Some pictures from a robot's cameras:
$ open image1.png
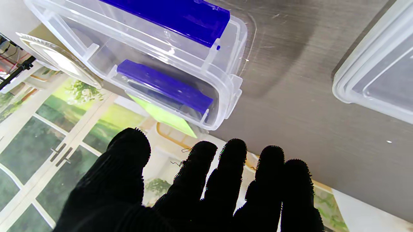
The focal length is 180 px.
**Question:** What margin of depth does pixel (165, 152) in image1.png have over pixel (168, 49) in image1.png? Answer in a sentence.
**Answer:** From the viewpoint, pixel (165, 152) in image1.png is farther than pixel (168, 49) in image1.png by approximately 40.4 cm.

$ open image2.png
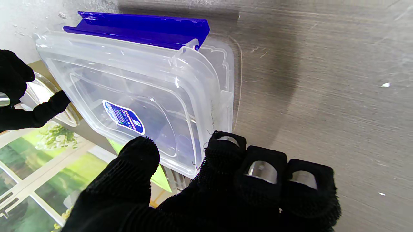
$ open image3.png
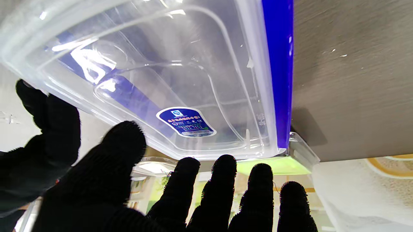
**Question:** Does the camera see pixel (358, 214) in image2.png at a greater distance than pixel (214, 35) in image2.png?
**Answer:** Yes

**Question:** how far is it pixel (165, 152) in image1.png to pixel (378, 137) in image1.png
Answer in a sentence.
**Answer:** Measured in 3D, the distance from pixel (165, 152) in image1.png to pixel (378, 137) in image1.png is 45.8 cm.

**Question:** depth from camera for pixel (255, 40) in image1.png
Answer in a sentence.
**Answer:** Measured from the camera, pixel (255, 40) in image1.png is 15.9 cm away.

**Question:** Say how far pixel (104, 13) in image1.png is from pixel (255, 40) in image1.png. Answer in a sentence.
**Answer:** The Euclidean distance from pixel (104, 13) in image1.png to pixel (255, 40) in image1.png measures 12.6 cm.

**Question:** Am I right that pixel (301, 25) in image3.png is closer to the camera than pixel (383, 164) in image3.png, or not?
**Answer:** Yes

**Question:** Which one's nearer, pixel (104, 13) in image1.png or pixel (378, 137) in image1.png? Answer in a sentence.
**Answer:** When pixel (104, 13) in image1.png and pixel (378, 137) in image1.png are compared by distance to the camera, the closer is pixel (104, 13) in image1.png.

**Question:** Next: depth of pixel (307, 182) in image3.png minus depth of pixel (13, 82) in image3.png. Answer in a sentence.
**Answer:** From the viewpoint, pixel (307, 182) in image3.png is farther than pixel (13, 82) in image3.png by approximately 18.6 cm.

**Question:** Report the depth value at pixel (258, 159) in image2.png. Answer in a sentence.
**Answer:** Pixel (258, 159) in image2.png lies at roughly 9.9 cm from the camera.

